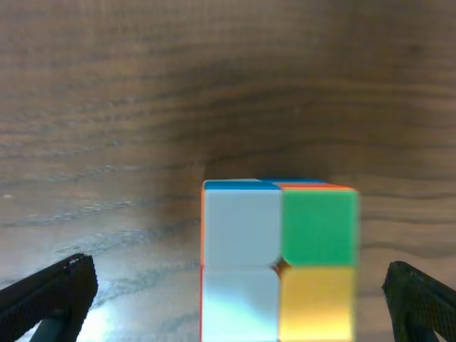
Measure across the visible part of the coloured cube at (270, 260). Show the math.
True span ≈ 4.9 cm
Endpoints: (200, 260), (356, 260)
Span in pixels = 356 - 200 = 156 px
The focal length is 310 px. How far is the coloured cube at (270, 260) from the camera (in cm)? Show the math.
Depth = focal length * true span / span in pixels = 310 * 4.9 / 156 = 9.7 cm
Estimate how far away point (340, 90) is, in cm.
14.8
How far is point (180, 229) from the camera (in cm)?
14.3
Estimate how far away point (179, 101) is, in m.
0.142
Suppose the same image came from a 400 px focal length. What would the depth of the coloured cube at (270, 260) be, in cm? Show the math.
Depth = focal length * true span / span in pixels = 400 * 4.9 / 156 = 12.6 cm
